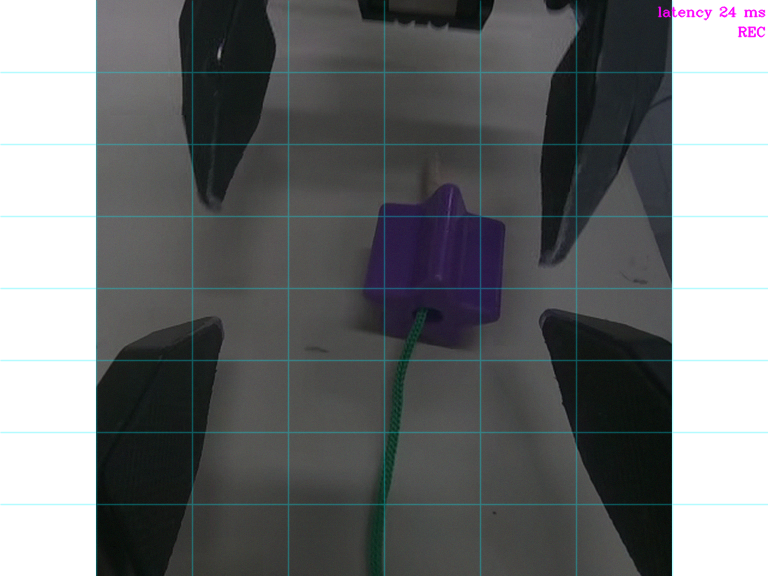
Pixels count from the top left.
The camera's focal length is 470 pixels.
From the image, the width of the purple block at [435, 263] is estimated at 3.2 centimeters.
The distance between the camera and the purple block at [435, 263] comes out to 10.5 centimeters.
